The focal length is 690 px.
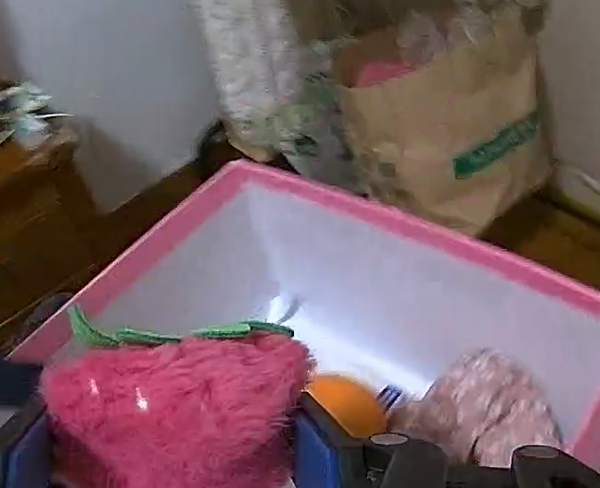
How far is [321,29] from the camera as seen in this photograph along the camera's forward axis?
4.308 ft

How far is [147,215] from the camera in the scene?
4.791ft

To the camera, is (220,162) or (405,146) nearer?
(405,146)

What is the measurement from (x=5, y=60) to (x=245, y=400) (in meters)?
1.207

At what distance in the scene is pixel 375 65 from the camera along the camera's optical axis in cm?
105.4

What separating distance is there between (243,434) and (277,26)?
742mm

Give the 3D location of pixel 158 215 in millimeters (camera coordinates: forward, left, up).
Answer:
(1470, 305, 62)

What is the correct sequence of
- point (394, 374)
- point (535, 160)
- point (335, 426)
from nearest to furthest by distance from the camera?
point (335, 426)
point (394, 374)
point (535, 160)

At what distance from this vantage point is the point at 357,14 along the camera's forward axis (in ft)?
4.295

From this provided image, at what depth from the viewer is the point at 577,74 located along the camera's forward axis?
108.7cm

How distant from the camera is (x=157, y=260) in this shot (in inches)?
11.82

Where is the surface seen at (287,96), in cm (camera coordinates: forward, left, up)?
(86.3, 1.3, 18.7)

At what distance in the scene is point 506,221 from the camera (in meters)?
1.312

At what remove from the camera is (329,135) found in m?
1.147

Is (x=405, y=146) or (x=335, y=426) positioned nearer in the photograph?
(x=335, y=426)

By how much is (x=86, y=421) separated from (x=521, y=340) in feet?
0.598

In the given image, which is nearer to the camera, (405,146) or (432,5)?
(405,146)

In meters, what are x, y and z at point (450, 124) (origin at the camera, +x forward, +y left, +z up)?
(0.956, -0.217, 0.168)

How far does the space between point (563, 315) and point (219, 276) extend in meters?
0.168

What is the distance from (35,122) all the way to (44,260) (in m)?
0.208

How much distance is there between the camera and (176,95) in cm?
142.4

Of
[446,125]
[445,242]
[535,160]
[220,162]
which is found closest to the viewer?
[445,242]

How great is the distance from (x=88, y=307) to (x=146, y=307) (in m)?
0.031
